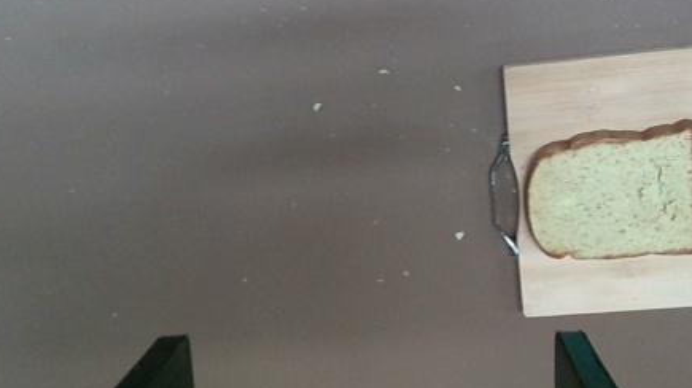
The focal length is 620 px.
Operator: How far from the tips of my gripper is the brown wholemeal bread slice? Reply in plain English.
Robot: Distance from the fingertips to the brown wholemeal bread slice: 15.6 inches.
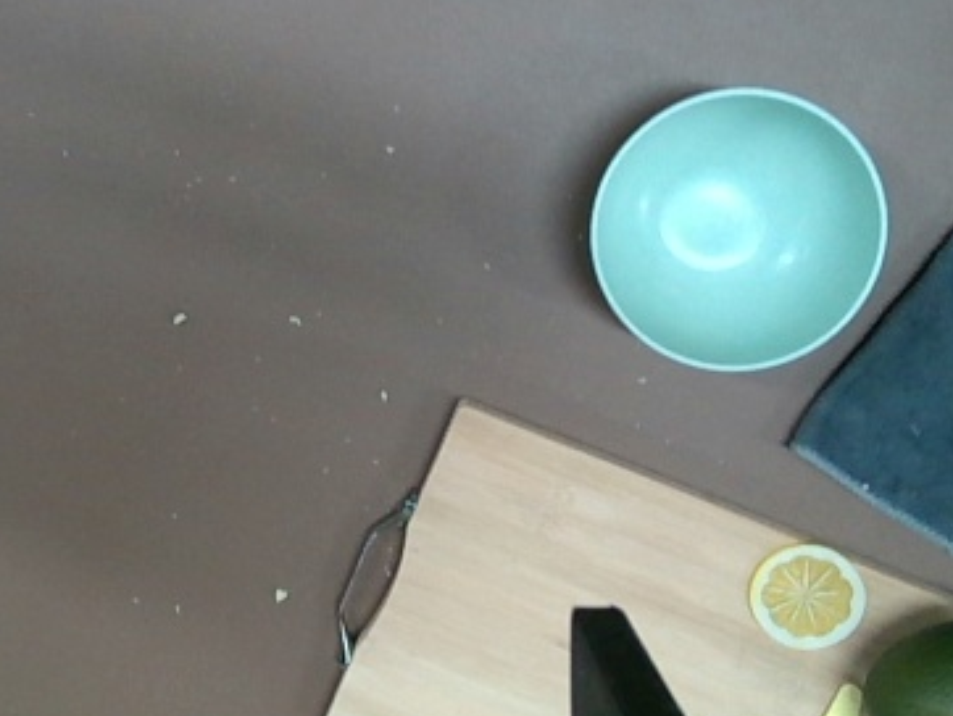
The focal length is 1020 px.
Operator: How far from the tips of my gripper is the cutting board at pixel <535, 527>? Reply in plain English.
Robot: Distance from the fingertips to the cutting board at pixel <535, 527>: 16.4 inches.
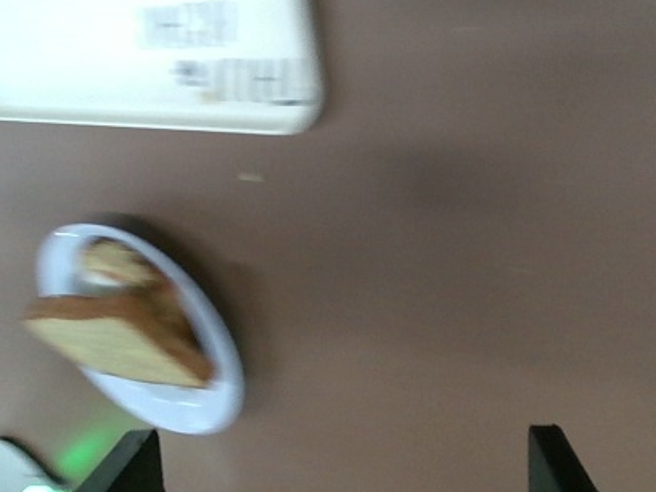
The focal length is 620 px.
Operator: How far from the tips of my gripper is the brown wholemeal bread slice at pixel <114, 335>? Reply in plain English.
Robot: Distance from the fingertips to the brown wholemeal bread slice at pixel <114, 335>: 15.0 inches.
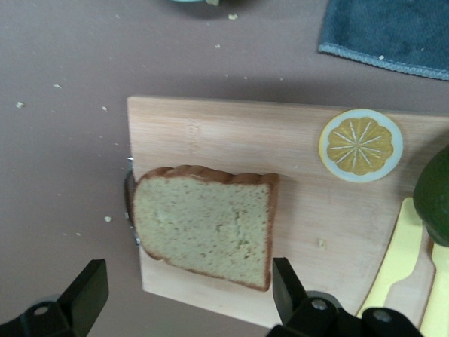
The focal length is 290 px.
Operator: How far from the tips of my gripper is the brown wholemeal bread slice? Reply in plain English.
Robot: Distance from the fingertips to the brown wholemeal bread slice: 4.5 inches.
